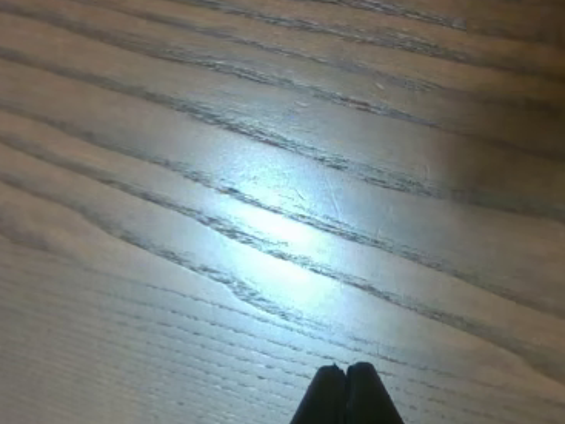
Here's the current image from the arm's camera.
- Less than 10in between the lens and the spot at pixel 371,136? Reply YES or NO.
- YES.
- Find the distance between the spot at pixel 548,387 and the camera.
- 5.1in.
- Give me the depth of the spot at pixel 183,23.
- 4.8in.
- Please report the distance between the lens and the spot at pixel 330,104.
- 4.6in.
- Say which is more distant from the camera: the spot at pixel 493,270 or the spot at pixel 145,279.
- The spot at pixel 145,279.
